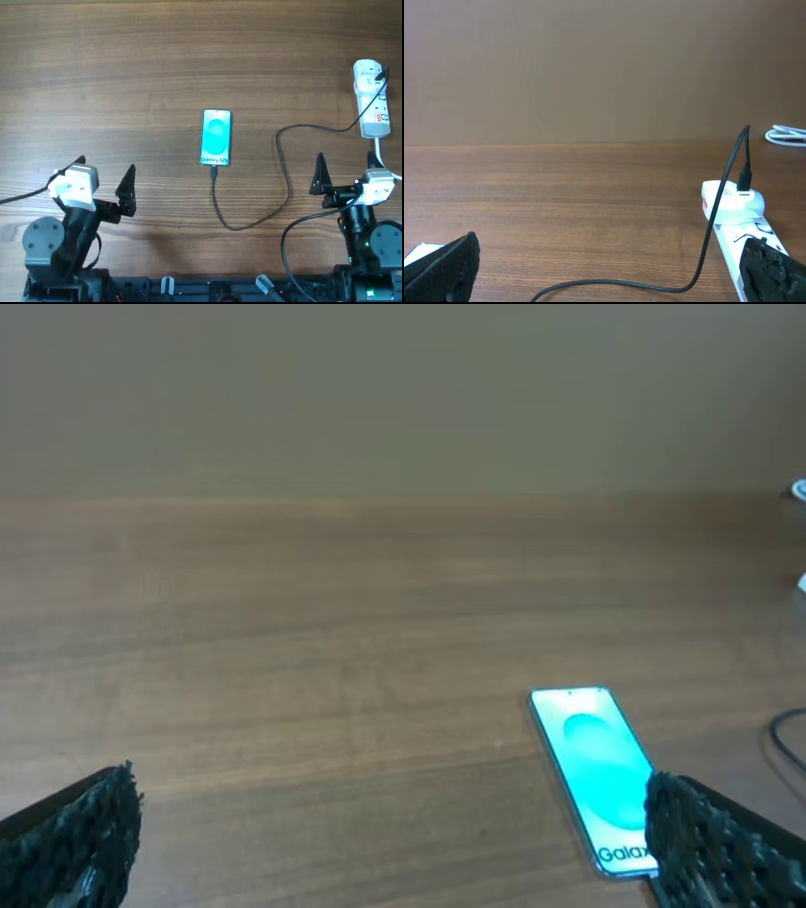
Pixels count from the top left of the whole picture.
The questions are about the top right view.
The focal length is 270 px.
(1) Not the pixel distance, the real one: how far is the spot at (781, 76) from the white adapter at (735, 201) (centimetres)? Reply in plain English.
Solution: 37.3 cm
(2) Which object lies further away from the lens, the white adapter at (735, 201) or the spot at (719, 54)? Reply in plain English.
Solution: The spot at (719, 54), by depth.
(3) At what distance from the camera does the spot at (546, 154) appear (centimetres)? Reply in plain English.
Solution: I'd say 60.6 cm.
(4) what depth is the spot at (698, 275) at
[centimetres] Reply in plain English.
Solution: I'd say 29.2 cm.
(5) Check whether the spot at (729, 130) lies at a greater depth than the spot at (779, 233). Yes or no?
Solution: Yes.
